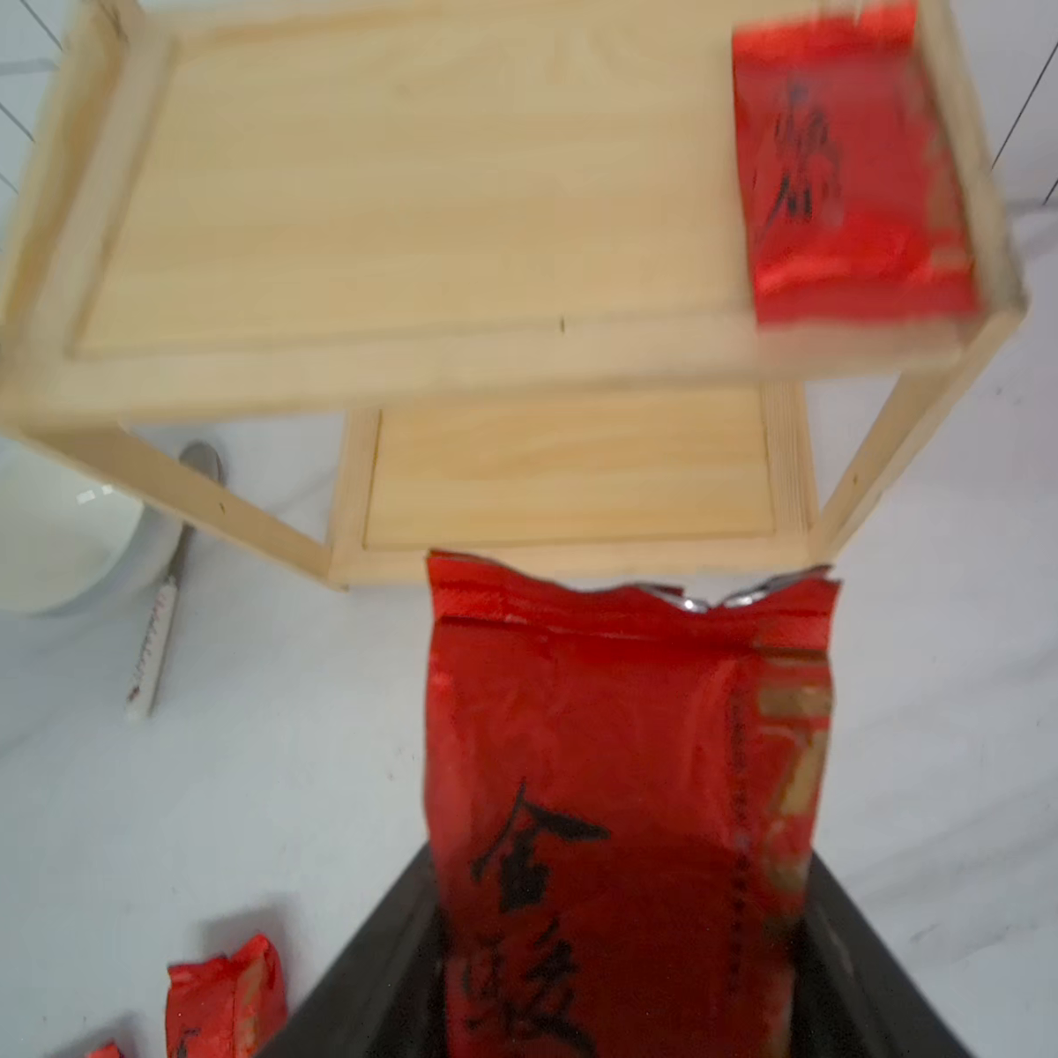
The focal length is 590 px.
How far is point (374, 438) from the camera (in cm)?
40.0
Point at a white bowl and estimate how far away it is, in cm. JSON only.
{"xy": [60, 541], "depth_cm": 39.1}
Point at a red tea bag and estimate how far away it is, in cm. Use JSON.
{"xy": [847, 178], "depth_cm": 15.9}
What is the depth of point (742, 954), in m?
0.069
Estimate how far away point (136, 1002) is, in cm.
32.0
